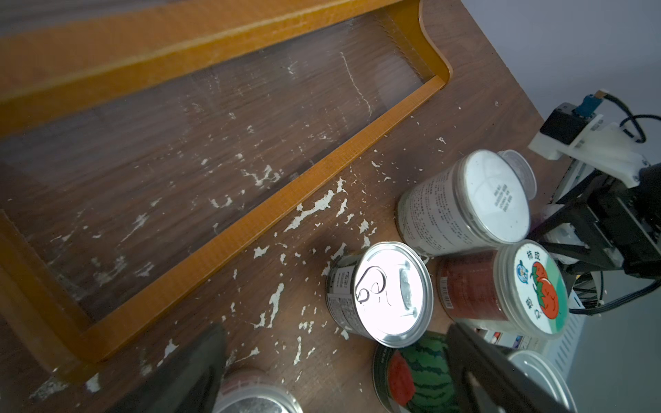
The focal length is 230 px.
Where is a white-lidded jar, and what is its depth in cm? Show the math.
Location: (464, 211)
Endpoints: (454, 164), (468, 250)
Apparent size = sqrt((468 - 454)**2 + (250 - 164)**2) = 87 px
Actual size ~ 7.8 cm
Distance from the camera = focal length * actual size / apparent size = 230 * 7.8 / 87 = 20.6 cm
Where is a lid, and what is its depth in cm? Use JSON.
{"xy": [393, 293], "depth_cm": 18.4}
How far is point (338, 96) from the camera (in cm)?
29.8
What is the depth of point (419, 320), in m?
0.185
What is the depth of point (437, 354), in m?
0.169
